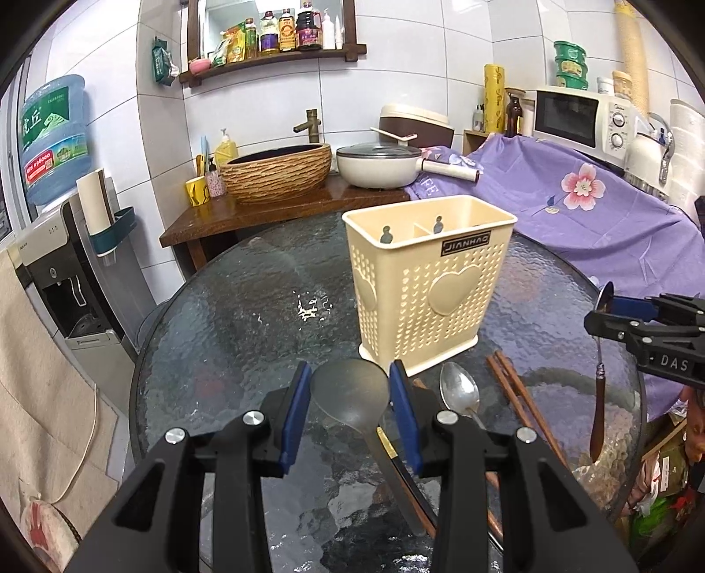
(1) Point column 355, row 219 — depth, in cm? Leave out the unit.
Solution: 21.9
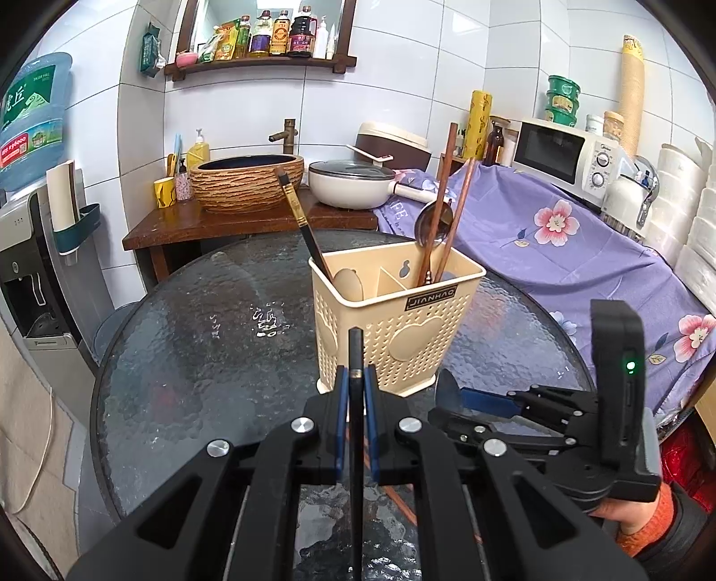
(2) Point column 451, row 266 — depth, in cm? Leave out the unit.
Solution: 26.2
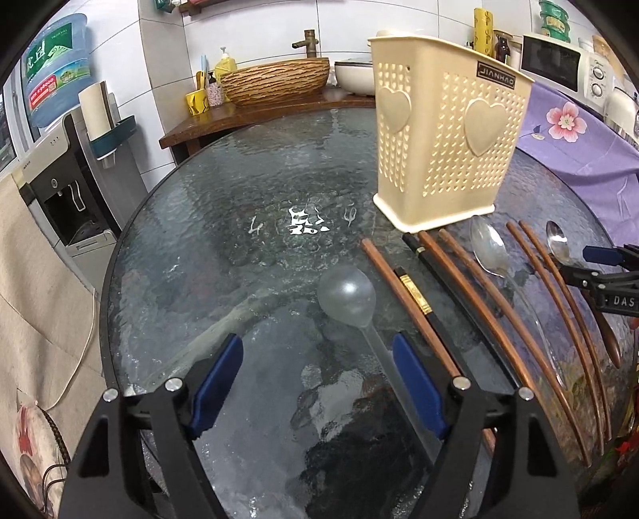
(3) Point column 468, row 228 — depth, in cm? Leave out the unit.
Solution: 20.0
